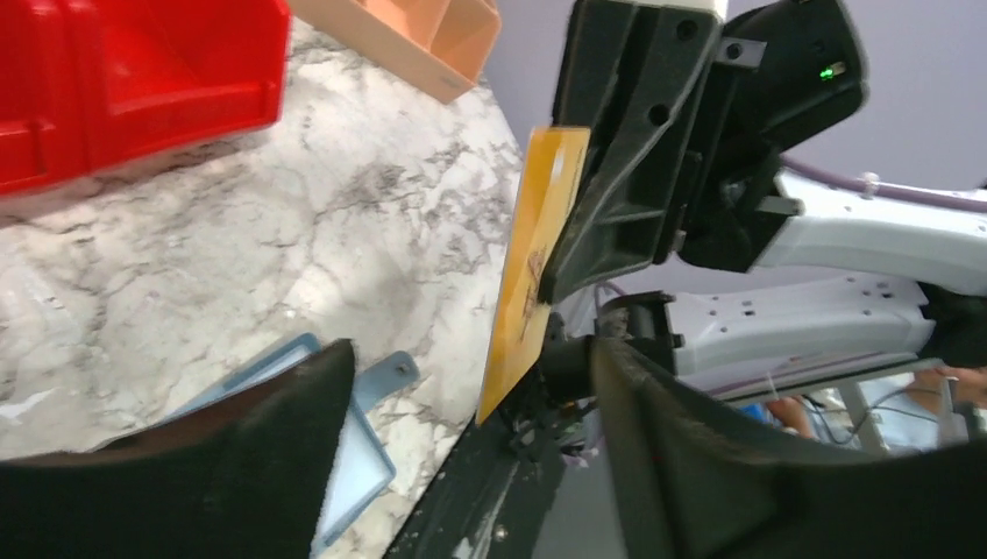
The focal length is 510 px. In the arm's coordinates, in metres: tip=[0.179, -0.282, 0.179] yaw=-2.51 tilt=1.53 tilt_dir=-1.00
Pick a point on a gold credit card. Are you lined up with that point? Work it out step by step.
Gold credit card: pixel (556, 146)
Going straight down, the gripper lands at: (473, 348)
Offset right in the image ≈ -0.022 m (measured parallel to the ground, though from here the point appears right of the landing spot)
Offset up in the image ≈ 0.040 m
Image right, in the arm's axes = (cos(yaw), sin(yaw)) = (cos(-2.51), sin(-2.51)) = (-0.807, -0.590)
Image up, in the arm's axes = (-sin(yaw), cos(yaw)) = (0.590, -0.807)
Move = offset right × image right + offset up × image up = -0.022 × (-0.807, -0.590) + 0.040 × (0.590, -0.807) = (0.041, -0.019) m
Goal = tip + move = (0.179, -0.282) + (0.041, -0.019) = (0.220, -0.301) m
Distance to move = √(0.041² + (-0.019)²) = 0.045 m
Lined up (within 0.02 m)? 0.045 ≥ 0.02, so no
